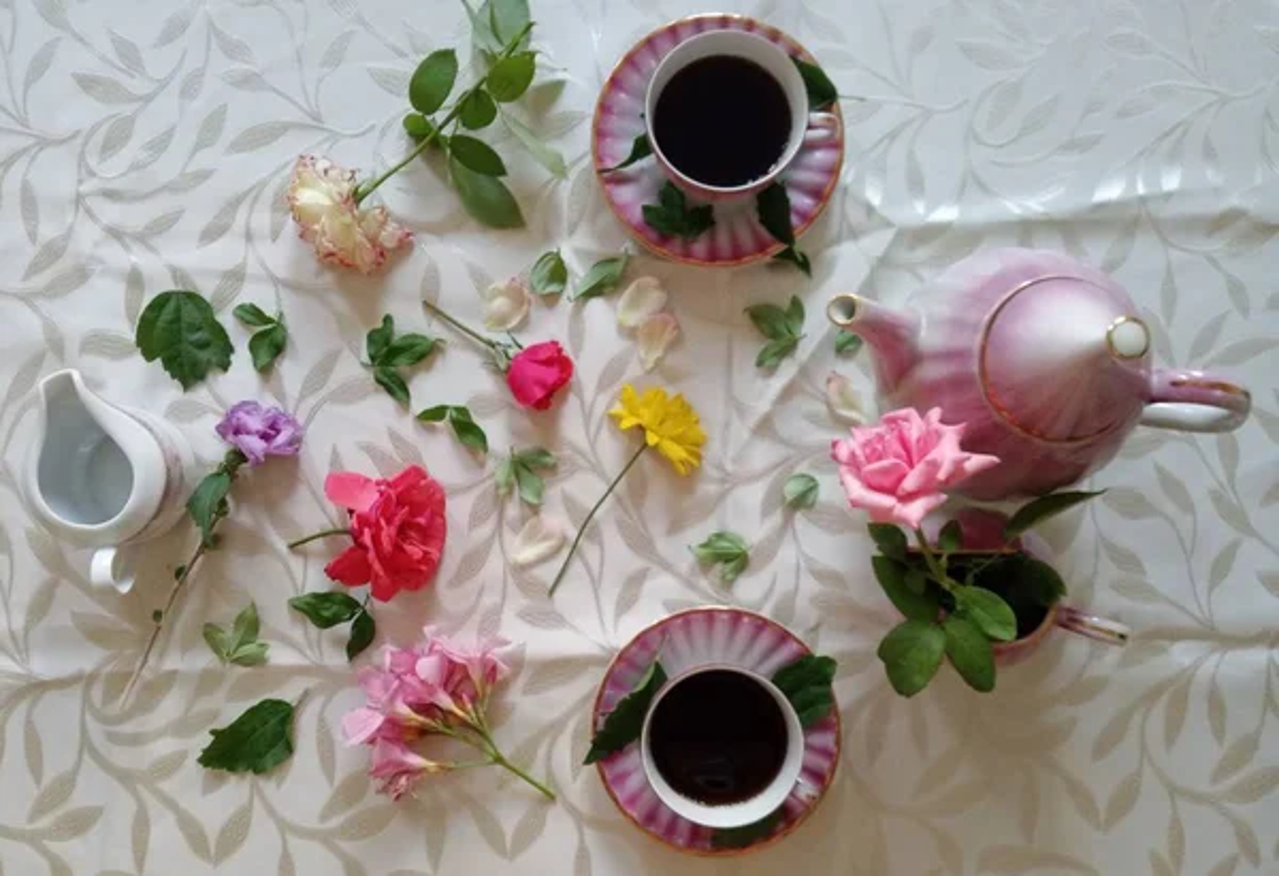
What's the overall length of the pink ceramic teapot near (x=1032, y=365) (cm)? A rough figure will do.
22 centimeters
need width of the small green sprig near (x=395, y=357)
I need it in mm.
49 millimeters
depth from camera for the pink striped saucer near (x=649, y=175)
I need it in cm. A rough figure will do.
98 centimeters
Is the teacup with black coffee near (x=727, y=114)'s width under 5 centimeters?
Nope
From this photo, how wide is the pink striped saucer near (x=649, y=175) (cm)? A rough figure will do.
15 centimeters
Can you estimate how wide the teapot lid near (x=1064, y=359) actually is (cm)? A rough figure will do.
8 centimeters
